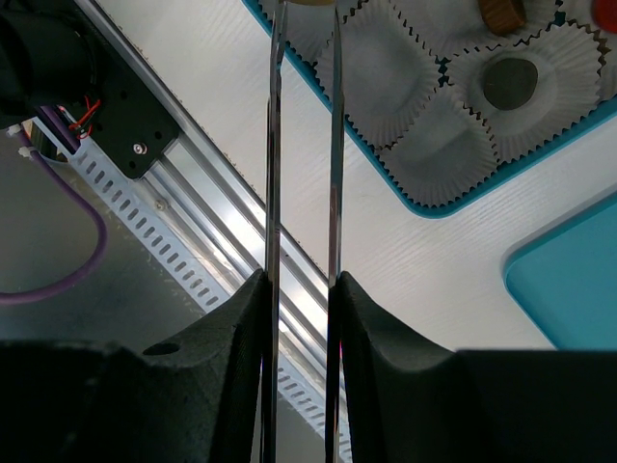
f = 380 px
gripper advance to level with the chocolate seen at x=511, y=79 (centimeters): 12.4
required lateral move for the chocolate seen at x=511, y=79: right
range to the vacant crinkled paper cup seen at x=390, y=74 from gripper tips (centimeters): 16.1
